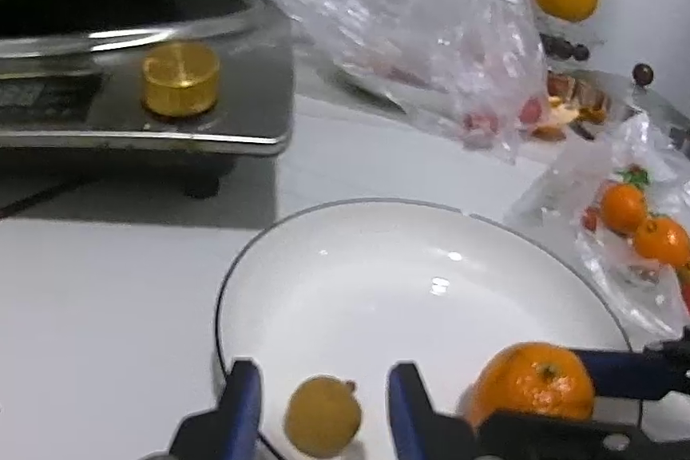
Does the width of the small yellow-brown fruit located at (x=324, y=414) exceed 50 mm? no
